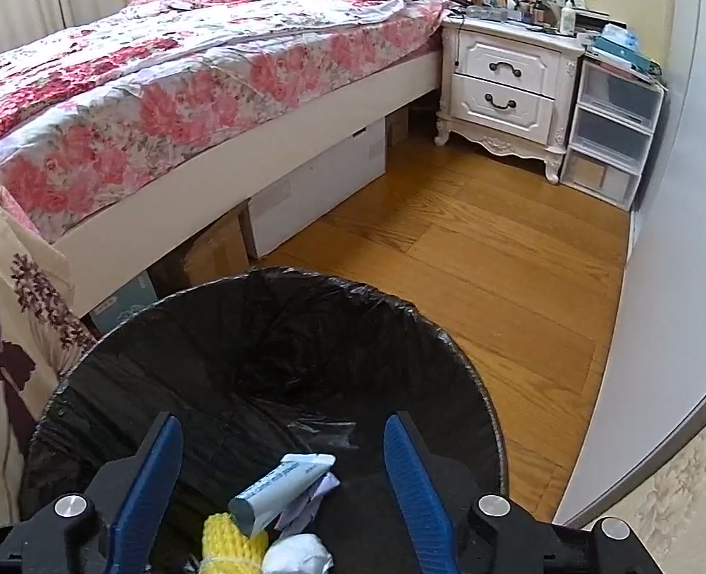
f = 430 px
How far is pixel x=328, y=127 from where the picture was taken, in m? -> about 1.135 m
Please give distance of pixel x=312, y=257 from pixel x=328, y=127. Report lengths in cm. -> about 36.5 cm
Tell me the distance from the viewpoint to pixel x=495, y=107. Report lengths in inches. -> about 58.8 in
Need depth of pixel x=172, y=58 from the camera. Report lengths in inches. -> about 27.5 in
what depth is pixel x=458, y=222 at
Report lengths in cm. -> about 134.0 cm
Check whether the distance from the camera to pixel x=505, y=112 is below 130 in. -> yes
